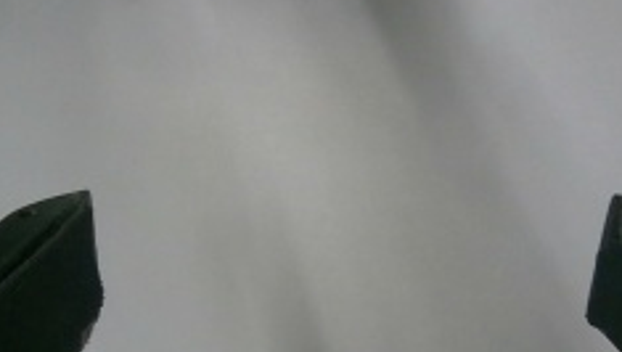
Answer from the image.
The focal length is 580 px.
Of the spot at (199, 281) and the spot at (19, 70), the lower depth value goes to the spot at (199, 281).
Out of the spot at (488, 326) and the spot at (430, 157), closest to the camera is the spot at (488, 326).
The estimated distance from the spot at (430, 157) to the spot at (19, 70) is 21.0 cm.
The real-world distance between the spot at (62, 154) and the spot at (488, 326) is approximately 20.2 cm.
